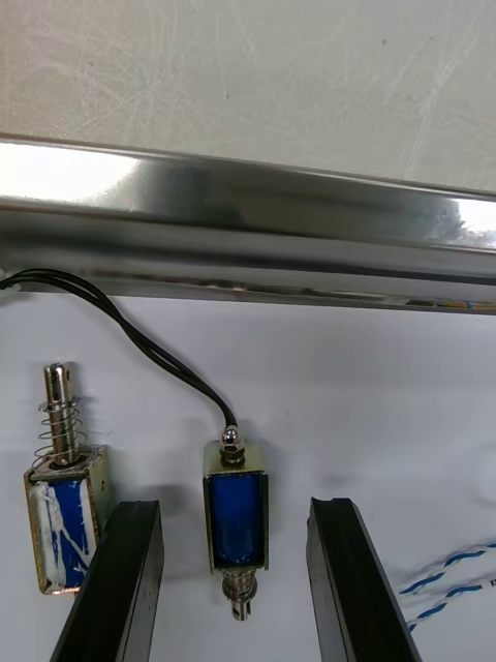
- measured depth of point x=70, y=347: 10.0 cm.
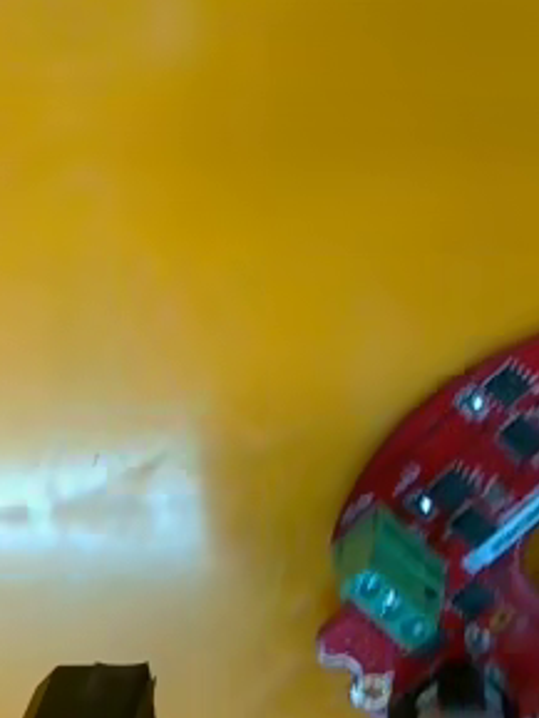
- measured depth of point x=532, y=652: 16.4 cm.
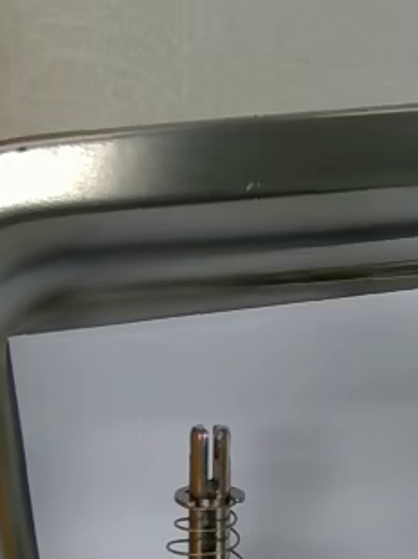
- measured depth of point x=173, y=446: 13.1 cm.
